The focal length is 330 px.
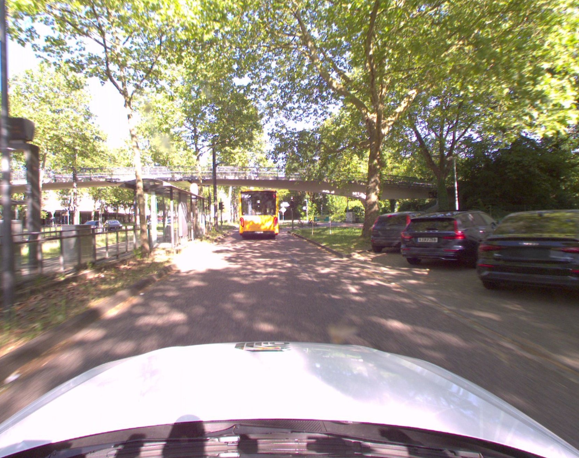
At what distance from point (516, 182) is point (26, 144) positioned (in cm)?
3846

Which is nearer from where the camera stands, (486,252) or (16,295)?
(16,295)

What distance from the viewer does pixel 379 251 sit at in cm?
1277

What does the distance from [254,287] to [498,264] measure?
443 cm

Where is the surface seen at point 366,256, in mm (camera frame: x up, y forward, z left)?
(-920, 11900, -2578)

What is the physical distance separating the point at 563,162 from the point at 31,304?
37.9 meters

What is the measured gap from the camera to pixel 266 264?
1055 cm

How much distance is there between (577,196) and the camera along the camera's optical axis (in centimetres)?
3414

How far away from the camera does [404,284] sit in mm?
7366

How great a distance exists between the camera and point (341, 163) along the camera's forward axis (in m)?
23.8

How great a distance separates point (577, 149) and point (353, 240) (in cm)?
2830

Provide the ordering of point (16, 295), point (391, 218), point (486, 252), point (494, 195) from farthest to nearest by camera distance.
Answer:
point (494, 195) → point (391, 218) → point (486, 252) → point (16, 295)

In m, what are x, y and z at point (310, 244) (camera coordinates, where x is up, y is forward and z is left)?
(-0.77, 17.47, -1.01)

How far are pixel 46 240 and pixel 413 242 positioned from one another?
853 cm

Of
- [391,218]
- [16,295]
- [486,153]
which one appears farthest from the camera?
[486,153]

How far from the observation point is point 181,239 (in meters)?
14.0

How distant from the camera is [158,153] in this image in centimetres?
4539

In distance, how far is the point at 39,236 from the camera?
5.90 meters

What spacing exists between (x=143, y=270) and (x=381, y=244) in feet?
27.7

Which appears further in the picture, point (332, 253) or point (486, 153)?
point (486, 153)

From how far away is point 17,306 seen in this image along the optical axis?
14.1 ft

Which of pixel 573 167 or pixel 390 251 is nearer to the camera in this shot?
pixel 390 251

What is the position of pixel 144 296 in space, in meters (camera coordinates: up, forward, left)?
(-1.28, 6.24, 2.81)
